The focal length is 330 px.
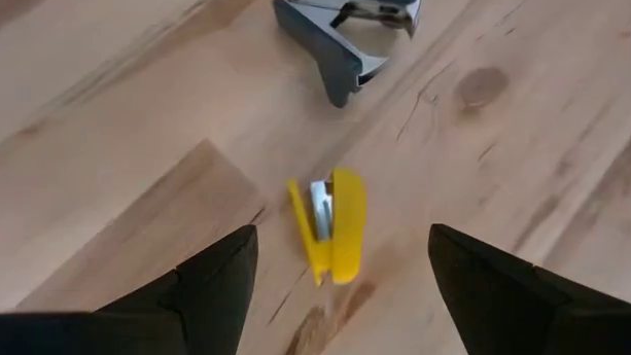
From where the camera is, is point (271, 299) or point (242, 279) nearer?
point (242, 279)

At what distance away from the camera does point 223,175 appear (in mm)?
132

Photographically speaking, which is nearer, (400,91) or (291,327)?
(291,327)

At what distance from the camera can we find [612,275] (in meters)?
0.141

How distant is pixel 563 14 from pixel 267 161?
0.167 meters

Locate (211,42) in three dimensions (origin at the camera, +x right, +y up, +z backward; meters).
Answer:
(-0.045, 0.058, -0.143)

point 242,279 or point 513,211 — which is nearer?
point 242,279

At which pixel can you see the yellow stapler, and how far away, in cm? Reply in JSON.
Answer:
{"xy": [331, 226], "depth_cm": 11.5}

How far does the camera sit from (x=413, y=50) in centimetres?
15.3

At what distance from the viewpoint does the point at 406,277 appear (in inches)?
5.18

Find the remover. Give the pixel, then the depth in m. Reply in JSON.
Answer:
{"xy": [332, 61], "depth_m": 0.124}

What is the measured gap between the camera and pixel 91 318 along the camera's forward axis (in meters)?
0.038

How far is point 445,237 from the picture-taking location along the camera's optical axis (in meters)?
0.094

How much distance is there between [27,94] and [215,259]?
0.116 metres

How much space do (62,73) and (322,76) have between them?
105 mm

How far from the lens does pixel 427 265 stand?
133mm

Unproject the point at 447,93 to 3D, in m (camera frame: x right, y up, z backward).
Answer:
(0.060, 0.038, -0.151)

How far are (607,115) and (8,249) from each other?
0.259 m

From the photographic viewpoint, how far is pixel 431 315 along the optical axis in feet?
0.425
